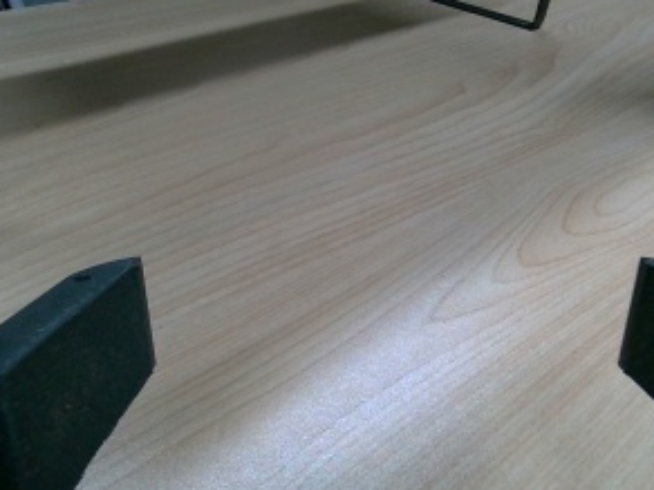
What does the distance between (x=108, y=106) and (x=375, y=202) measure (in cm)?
13.7

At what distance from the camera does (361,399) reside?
0.11 m

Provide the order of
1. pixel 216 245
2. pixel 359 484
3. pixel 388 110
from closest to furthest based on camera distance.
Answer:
1. pixel 359 484
2. pixel 216 245
3. pixel 388 110

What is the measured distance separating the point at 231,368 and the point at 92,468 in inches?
1.32

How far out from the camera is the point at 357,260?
143mm

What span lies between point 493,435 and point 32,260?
13.2 cm

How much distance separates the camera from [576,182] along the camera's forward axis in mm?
176

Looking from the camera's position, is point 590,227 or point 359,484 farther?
point 590,227

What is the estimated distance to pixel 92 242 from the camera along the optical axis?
0.15m

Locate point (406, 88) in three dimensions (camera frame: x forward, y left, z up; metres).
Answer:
(0.239, -0.039, 0.077)

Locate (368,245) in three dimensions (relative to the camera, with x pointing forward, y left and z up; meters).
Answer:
(0.148, -0.013, 0.000)

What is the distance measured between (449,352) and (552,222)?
0.223 ft

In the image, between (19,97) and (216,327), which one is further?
(19,97)

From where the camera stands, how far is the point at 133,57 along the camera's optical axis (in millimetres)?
269

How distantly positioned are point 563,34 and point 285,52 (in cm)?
17.5

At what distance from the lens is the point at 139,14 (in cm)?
32.6

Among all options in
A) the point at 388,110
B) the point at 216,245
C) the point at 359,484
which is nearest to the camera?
the point at 359,484

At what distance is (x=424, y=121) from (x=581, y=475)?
0.15 metres

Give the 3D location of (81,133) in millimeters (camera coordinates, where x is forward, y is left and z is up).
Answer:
(202, 101, 46)

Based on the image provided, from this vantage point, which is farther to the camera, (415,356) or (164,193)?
(164,193)

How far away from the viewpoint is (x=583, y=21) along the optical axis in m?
0.32

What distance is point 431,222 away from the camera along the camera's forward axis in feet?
0.52

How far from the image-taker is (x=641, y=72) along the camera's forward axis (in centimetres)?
25.6
